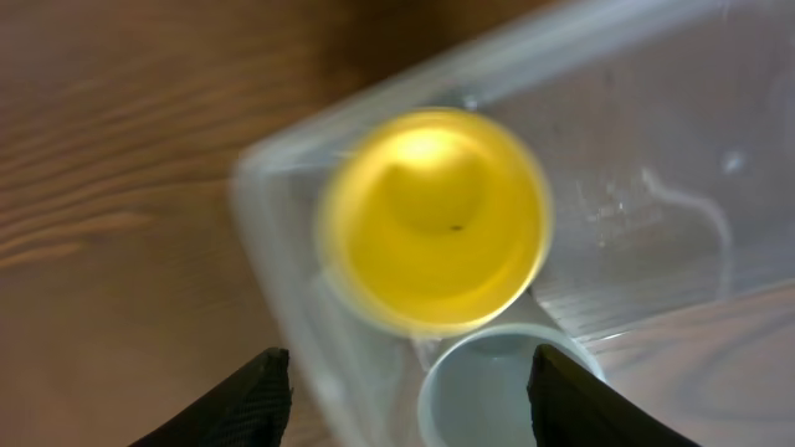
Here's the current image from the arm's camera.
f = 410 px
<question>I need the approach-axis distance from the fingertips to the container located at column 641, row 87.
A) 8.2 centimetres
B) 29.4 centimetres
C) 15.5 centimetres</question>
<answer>C)</answer>
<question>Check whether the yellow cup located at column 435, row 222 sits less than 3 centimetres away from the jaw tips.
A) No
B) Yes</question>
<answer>A)</answer>
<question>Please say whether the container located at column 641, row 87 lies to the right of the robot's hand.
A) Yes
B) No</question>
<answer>A)</answer>
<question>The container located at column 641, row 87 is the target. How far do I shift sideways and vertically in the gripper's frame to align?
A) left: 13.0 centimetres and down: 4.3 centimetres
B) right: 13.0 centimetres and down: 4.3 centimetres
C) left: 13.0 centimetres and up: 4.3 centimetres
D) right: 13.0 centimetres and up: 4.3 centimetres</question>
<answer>D)</answer>
